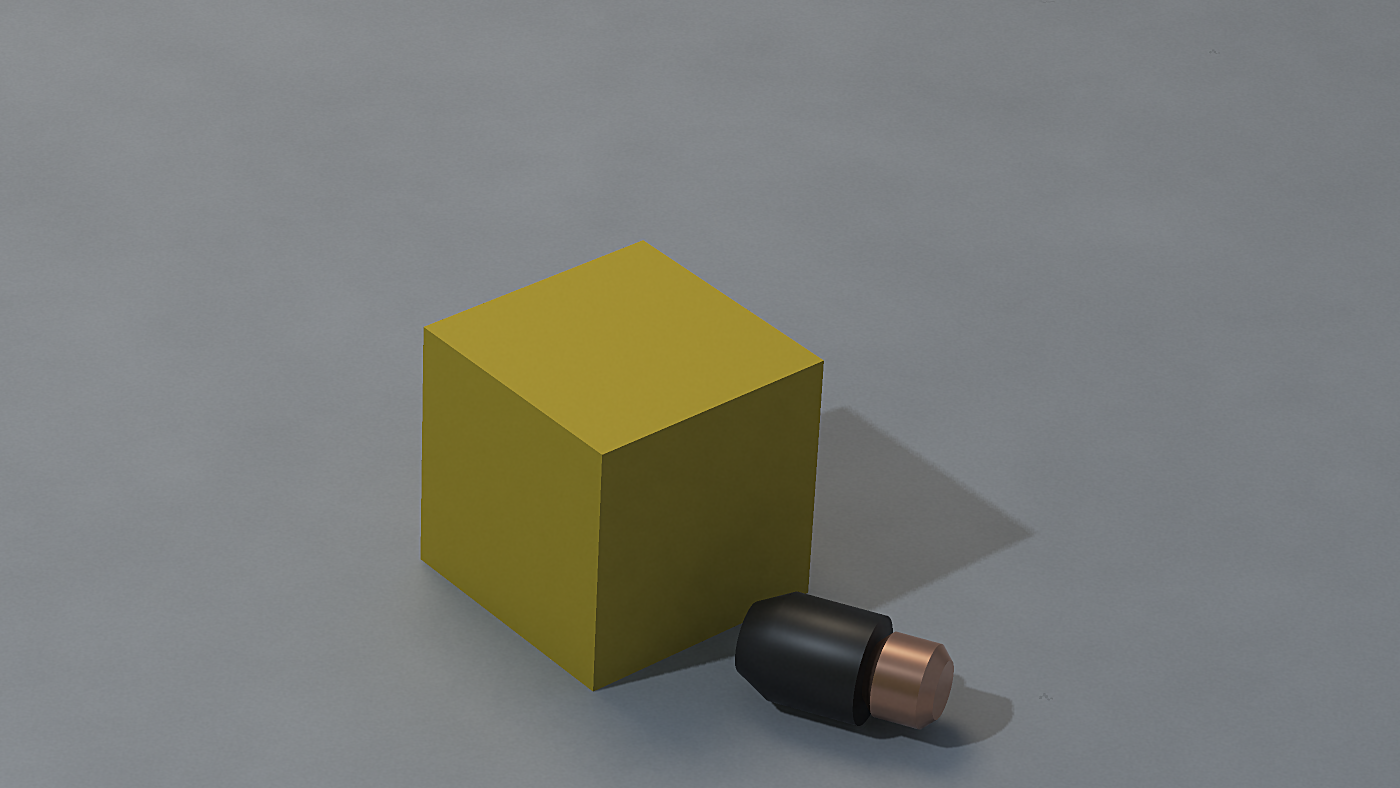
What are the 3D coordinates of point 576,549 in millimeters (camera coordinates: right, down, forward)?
(-23, 29, 882)

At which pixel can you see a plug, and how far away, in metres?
(841, 662), 0.876 metres

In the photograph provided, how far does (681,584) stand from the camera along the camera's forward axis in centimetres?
89.7

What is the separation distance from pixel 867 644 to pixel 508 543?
2.90 inches

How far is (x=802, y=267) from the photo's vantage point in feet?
3.365

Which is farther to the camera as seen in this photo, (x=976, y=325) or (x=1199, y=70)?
(x=1199, y=70)

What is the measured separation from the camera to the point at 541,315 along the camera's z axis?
2.964 ft

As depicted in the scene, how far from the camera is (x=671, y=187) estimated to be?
1.052m

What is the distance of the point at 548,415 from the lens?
875 millimetres

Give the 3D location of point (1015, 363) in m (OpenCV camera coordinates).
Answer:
(0.067, -0.006, 0.997)

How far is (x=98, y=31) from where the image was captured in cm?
110.0

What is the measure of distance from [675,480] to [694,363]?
0.080 feet

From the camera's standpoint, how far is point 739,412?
885 mm

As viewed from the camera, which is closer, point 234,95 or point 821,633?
point 821,633

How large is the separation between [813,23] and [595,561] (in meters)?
0.272

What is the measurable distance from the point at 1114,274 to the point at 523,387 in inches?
7.60

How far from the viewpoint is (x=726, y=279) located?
40.16 inches
